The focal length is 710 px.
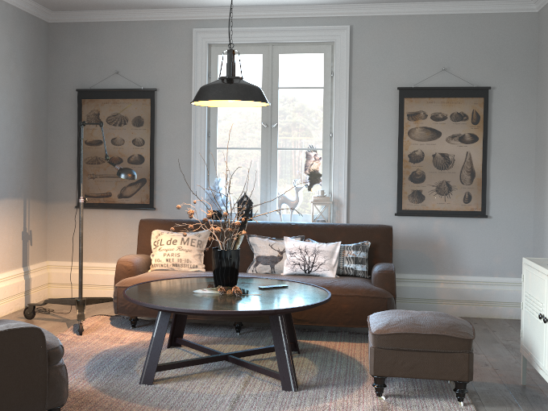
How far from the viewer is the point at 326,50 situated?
6480 mm

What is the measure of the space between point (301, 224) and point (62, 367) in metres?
3.01

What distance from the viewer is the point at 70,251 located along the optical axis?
681 centimetres

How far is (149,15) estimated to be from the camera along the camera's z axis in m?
6.59

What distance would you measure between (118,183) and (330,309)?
8.51 feet

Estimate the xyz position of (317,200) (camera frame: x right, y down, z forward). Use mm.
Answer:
(386, -47, 6332)

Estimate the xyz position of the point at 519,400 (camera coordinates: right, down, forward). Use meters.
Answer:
(1.35, 1.08, 4.03)

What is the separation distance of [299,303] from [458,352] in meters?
0.91

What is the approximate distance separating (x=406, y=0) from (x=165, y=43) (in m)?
2.21

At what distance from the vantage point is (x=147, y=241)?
239 inches

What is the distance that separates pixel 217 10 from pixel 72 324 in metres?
3.06

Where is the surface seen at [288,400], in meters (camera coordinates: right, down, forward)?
(0.08, 1.05, 3.89)

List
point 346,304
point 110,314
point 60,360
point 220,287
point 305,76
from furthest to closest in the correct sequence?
point 305,76 > point 110,314 > point 346,304 > point 220,287 > point 60,360

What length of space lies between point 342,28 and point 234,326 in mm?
2792

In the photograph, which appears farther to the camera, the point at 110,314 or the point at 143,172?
the point at 143,172

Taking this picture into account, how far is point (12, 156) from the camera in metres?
6.10

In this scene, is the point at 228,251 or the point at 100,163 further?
the point at 100,163

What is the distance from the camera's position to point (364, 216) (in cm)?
646

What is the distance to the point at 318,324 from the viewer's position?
520 cm

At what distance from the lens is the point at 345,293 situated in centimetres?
520

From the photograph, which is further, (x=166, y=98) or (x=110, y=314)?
(x=166, y=98)

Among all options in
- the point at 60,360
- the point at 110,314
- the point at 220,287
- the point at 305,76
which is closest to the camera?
the point at 60,360

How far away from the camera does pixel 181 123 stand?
21.7ft
